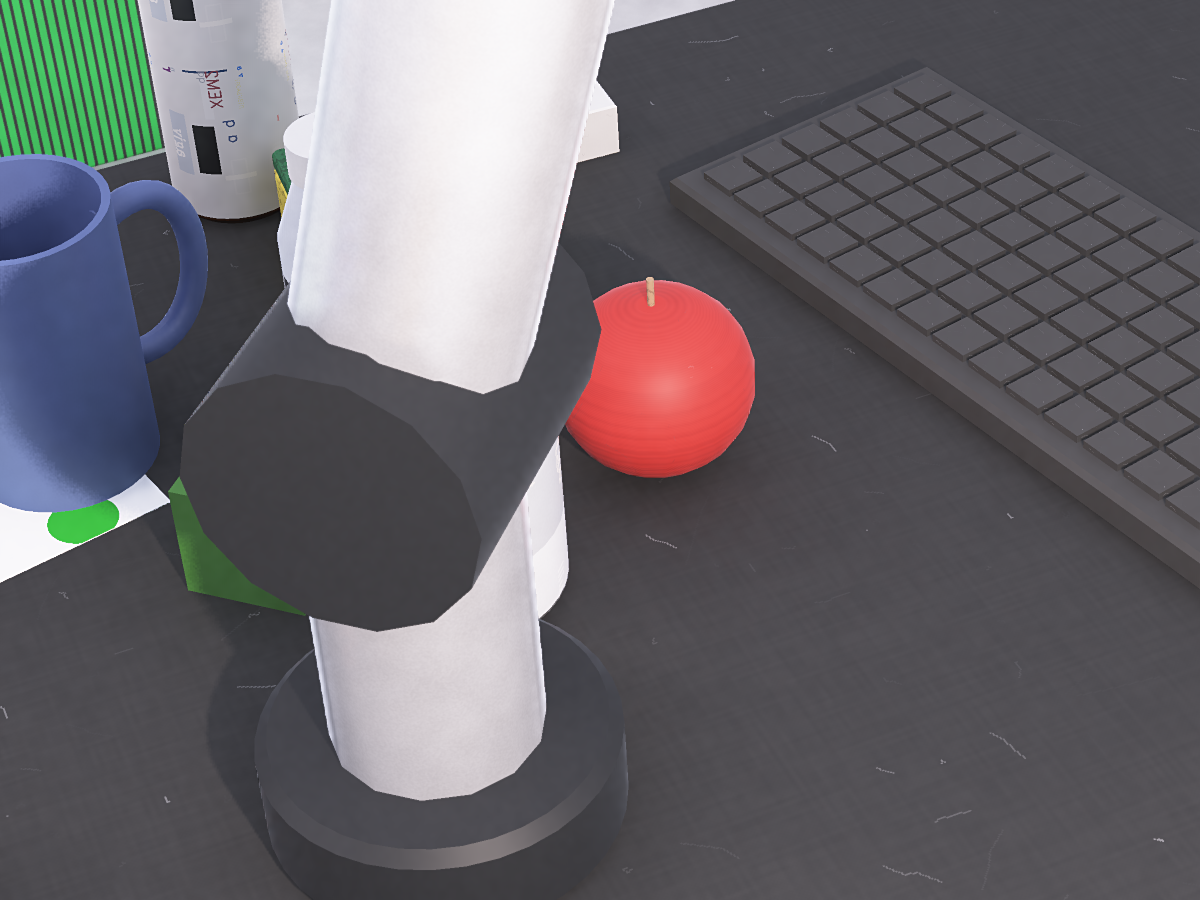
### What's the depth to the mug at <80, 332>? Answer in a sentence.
As far as I can tell, the mug at <80, 332> is 859 millimeters from the camera.

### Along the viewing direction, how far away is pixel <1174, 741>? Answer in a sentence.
The distance between the camera and pixel <1174, 741> comes out to 789 millimeters.

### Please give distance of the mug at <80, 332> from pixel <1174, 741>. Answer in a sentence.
distance from the mug at <80, 332> to pixel <1174, 741> is roughly 371 millimeters

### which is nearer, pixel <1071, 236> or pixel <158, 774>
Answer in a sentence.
Pixel <1071, 236> and pixel <158, 774> differ in depth, and the closer of them is pixel <158, 774>.

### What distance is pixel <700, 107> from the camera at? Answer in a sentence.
The depth at pixel <700, 107> is 1077 millimeters.

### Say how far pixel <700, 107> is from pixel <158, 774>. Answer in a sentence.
The vector from pixel <700, 107> to pixel <158, 774> has a length of 405 millimeters.

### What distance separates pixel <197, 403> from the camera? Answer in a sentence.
The depth of pixel <197, 403> is 941 millimeters.

